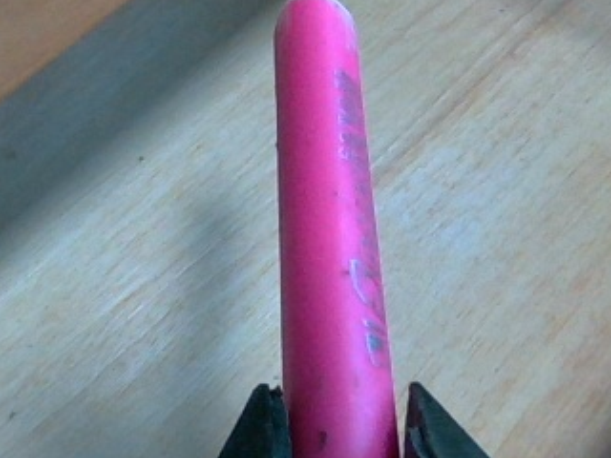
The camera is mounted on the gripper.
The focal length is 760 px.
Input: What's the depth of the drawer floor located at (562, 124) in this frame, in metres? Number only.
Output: 0.281
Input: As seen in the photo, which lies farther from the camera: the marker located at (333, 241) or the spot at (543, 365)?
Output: spot at (543, 365)
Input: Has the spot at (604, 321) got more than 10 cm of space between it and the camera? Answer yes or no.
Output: yes
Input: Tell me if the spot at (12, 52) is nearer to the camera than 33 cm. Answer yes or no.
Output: yes
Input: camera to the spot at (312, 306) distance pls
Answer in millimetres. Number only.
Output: 106
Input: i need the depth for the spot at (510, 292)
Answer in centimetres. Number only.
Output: 24.5
